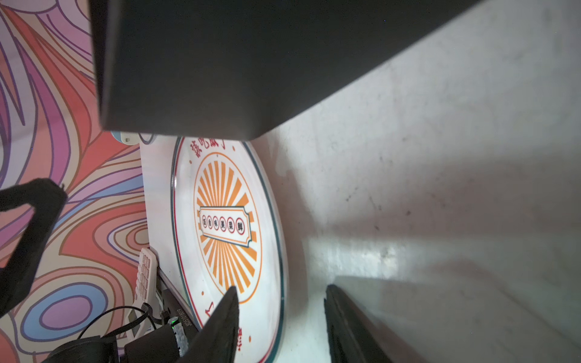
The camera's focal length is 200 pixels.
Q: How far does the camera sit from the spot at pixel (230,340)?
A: ~7.7 centimeters
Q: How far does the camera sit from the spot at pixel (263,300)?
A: ~12.9 centimeters
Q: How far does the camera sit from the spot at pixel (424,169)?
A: ~6.5 centimeters
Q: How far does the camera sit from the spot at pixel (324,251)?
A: ~9.9 centimeters
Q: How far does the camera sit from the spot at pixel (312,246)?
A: ~10.4 centimeters
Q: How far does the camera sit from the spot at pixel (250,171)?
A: ~12.4 centimeters
